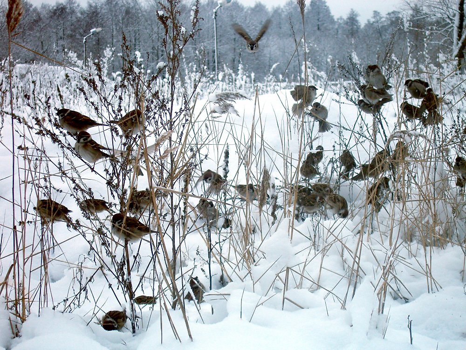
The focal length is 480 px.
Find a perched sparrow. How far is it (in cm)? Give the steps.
Location: (75, 121)
Opposite edges: (57, 115), (103, 124)
Size in pixels = √((103 - 57)² + (124 - 115)²) = 47 px
Actual size ≈ 13.5 cm
Depth = focal length × actual size / size in pixels = 480 × 13.5 / 47 = 137.9 cm
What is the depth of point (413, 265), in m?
1.593
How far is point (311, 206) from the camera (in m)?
1.775
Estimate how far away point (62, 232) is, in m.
2.007
